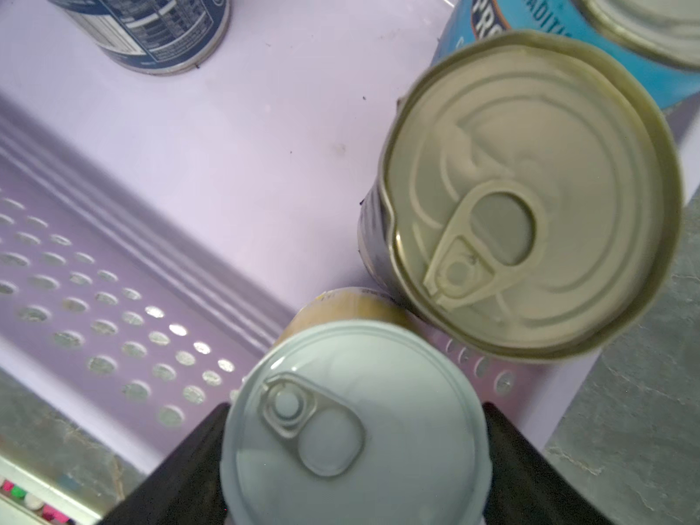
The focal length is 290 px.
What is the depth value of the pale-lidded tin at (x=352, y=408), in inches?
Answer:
I'd estimate 3.0 in.
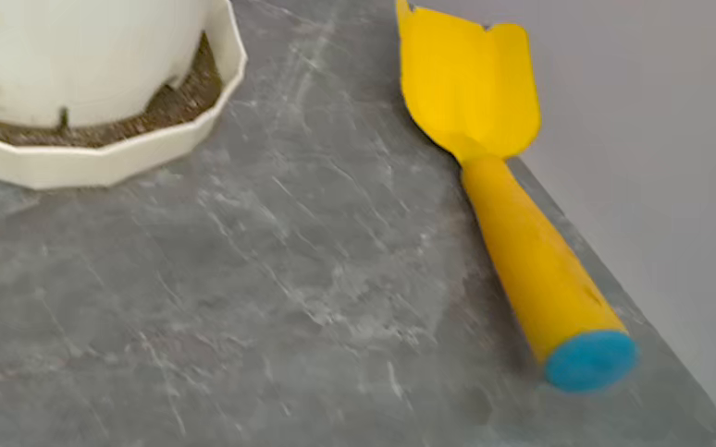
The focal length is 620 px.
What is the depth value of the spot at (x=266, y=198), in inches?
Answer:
I'd estimate 9.1 in.
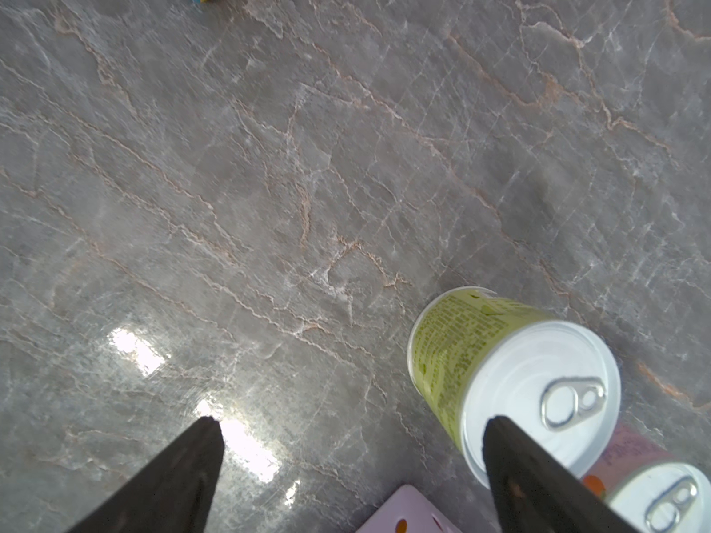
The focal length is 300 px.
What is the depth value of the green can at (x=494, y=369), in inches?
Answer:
I'd estimate 5.0 in.
